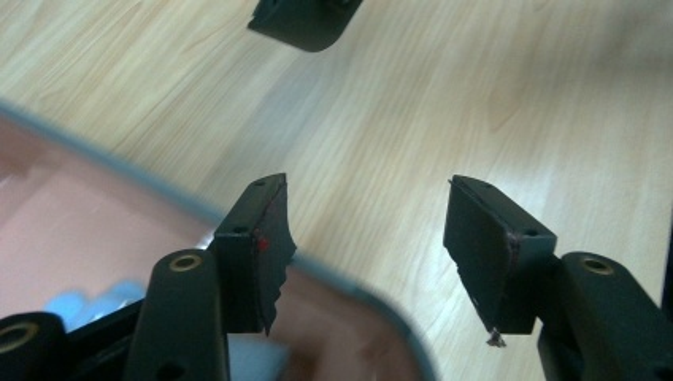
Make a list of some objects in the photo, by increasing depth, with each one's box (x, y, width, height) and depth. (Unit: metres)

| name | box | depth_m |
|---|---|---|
| light blue object | [44, 291, 45, 41] | 0.186 |
| pink tray | [0, 103, 435, 278] | 0.205 |

